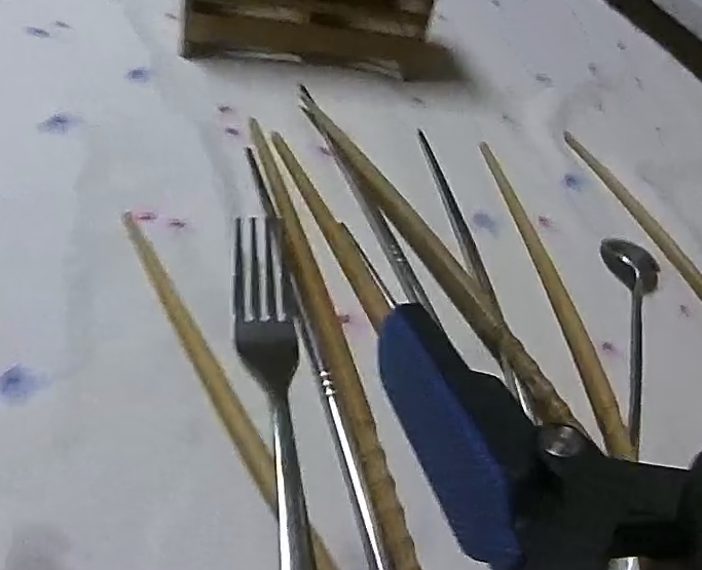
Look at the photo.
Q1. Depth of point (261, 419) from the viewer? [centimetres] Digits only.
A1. 20

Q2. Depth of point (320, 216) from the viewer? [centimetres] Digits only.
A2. 26

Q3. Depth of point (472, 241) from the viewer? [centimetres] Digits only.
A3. 28

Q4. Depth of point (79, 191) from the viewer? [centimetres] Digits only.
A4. 24

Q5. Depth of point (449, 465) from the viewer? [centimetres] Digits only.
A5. 9

